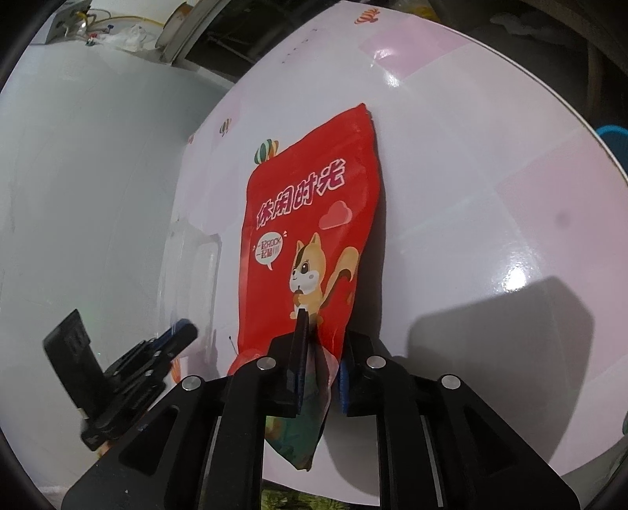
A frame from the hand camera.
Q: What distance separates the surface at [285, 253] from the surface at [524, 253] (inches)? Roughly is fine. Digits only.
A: 5
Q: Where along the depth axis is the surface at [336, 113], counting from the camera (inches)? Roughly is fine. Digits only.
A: 6
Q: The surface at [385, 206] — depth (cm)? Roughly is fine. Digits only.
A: 13
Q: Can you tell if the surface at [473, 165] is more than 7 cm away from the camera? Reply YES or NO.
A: YES
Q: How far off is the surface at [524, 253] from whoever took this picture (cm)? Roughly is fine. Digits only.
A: 8
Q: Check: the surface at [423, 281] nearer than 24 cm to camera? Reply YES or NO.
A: YES
